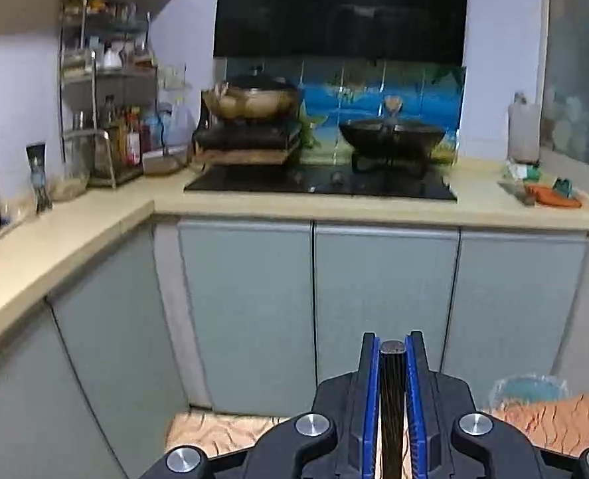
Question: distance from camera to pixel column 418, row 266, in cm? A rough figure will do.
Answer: From the viewpoint of this photo, pixel column 418, row 266 is 100 cm away.

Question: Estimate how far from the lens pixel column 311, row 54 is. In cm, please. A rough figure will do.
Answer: Seen from the camera, pixel column 311, row 54 lies at a depth of 127 cm.

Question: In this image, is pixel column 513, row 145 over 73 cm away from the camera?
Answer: Yes.

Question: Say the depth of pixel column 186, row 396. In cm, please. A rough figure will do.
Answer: The distance between the lens and pixel column 186, row 396 is 129 cm.

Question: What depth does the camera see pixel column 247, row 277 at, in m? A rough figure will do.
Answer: The z-distance from the camera to pixel column 247, row 277 is 1.08 m.

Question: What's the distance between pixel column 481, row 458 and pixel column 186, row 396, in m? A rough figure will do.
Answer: Pixel column 481, row 458 and pixel column 186, row 396 sit about 1.38 m from each other.

